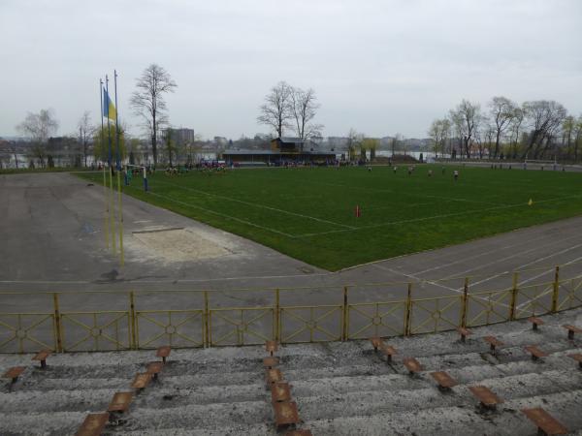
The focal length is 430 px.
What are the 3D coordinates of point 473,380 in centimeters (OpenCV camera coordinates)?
(415, 369, 970)

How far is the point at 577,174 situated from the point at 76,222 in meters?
80.6

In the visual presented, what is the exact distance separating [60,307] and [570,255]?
75.9 ft

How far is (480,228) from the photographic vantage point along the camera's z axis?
28.0 meters

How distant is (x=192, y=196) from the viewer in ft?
140

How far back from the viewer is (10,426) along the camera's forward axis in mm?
7535

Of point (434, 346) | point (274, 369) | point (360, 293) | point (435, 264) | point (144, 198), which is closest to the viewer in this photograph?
point (274, 369)

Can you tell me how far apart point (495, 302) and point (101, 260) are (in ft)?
55.9

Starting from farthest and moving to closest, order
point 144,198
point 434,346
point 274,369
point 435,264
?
point 144,198, point 435,264, point 434,346, point 274,369

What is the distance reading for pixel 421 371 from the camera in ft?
32.7

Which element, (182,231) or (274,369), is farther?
(182,231)

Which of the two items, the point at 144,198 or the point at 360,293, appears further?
the point at 144,198

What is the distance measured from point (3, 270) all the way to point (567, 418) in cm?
2058

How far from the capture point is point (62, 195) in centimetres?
4453

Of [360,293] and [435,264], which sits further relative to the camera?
[435,264]

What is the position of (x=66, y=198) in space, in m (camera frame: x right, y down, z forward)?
(-22.23, -1.97, 42.31)

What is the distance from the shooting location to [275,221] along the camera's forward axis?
97.1 feet

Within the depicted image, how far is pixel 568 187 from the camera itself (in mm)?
53625

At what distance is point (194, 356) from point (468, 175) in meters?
70.3

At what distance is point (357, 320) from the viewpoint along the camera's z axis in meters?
13.5

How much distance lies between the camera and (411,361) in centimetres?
1005

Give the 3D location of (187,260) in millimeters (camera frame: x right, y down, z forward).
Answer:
(-4887, 1996, 20219)

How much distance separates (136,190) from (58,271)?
30648 mm
